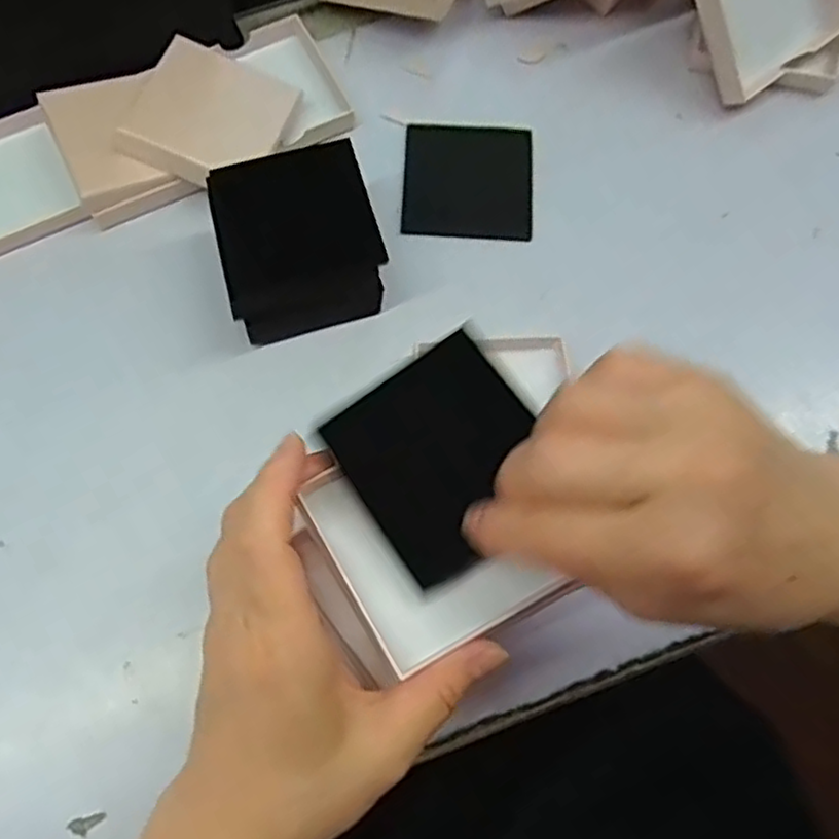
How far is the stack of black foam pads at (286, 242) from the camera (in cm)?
36.5
